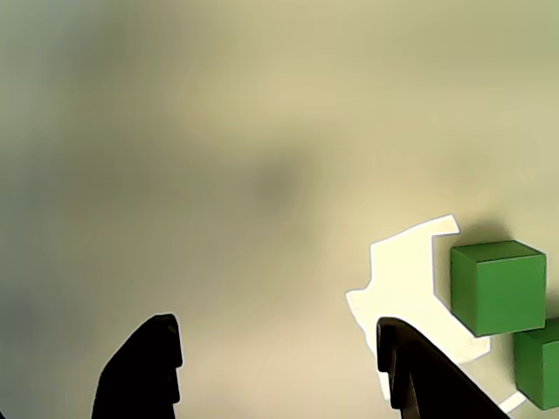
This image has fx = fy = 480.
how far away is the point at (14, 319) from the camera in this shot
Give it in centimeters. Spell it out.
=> sixteen centimetres
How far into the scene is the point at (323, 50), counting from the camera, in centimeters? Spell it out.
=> seventeen centimetres
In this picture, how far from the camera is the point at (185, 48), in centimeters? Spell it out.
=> sixteen centimetres
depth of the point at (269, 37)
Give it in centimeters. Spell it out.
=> sixteen centimetres
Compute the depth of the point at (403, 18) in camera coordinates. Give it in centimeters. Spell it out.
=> seventeen centimetres
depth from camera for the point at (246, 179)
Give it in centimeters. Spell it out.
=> seventeen centimetres
